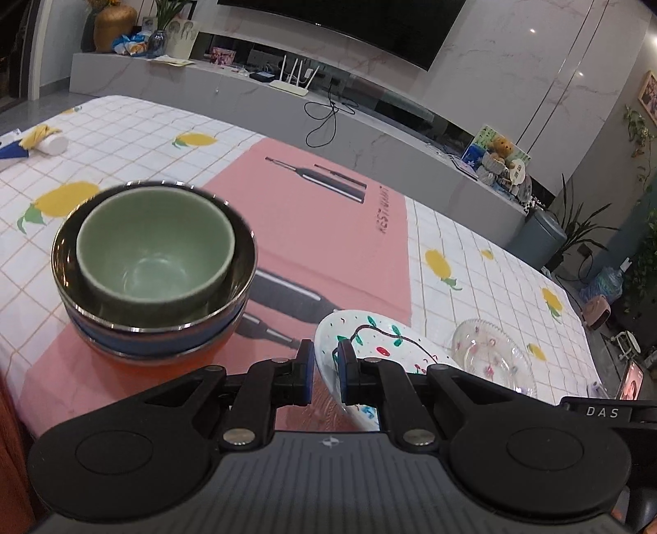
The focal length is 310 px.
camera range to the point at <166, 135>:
402 mm.
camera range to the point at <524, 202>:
1487 mm.
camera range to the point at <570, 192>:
1448 mm.
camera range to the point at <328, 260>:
335 mm.
